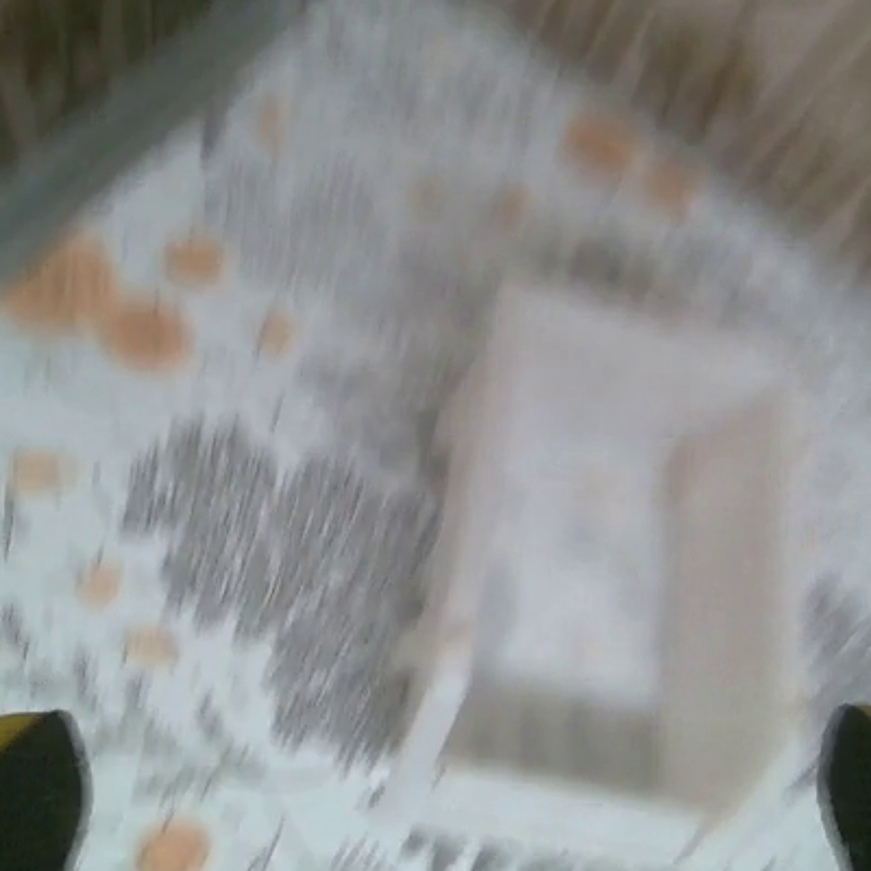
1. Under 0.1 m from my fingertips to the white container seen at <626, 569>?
no
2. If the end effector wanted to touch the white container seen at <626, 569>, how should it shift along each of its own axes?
right 0.076 m, down 0.131 m, forward 0.224 m
